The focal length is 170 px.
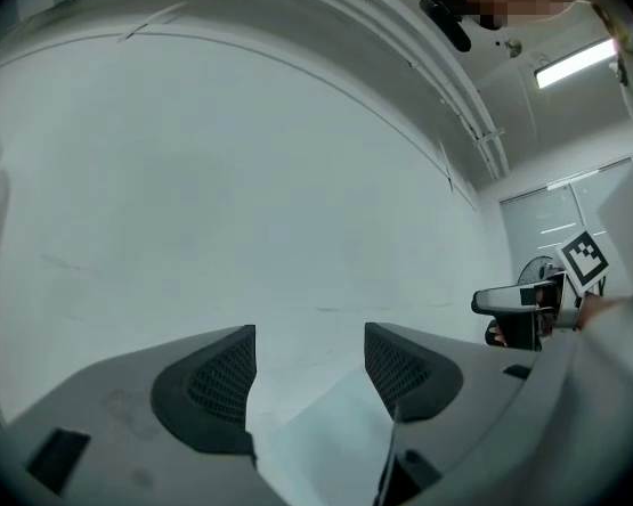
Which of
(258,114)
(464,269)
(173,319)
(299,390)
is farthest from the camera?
(464,269)

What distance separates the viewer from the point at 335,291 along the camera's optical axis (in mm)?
524

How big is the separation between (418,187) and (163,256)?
119.3 centimetres

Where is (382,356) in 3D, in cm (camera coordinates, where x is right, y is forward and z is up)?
(3.3, 7.7, -5.2)

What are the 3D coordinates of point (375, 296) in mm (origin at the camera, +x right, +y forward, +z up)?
(214, 601, -160)

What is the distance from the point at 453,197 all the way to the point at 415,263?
1.03 metres

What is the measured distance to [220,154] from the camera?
1.319ft

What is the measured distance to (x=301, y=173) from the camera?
52.3cm

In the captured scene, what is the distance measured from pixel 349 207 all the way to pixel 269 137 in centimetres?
36.8

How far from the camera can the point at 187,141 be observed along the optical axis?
1.166 feet

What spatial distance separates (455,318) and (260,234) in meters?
1.30

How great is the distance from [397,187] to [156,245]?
96.1cm

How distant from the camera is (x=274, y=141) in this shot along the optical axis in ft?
1.60

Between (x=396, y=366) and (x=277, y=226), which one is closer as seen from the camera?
(x=396, y=366)

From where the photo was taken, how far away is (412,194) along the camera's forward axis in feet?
2.78

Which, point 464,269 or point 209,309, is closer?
point 209,309

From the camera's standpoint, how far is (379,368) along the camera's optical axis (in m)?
0.08

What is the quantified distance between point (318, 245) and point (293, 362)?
1.127 ft

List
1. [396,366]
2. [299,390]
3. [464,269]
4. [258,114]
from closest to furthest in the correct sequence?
[396,366], [299,390], [258,114], [464,269]

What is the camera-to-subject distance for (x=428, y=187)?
0.98m

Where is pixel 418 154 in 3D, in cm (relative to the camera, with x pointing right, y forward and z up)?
(73.0, 101.6, 69.1)

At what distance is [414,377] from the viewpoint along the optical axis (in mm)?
54
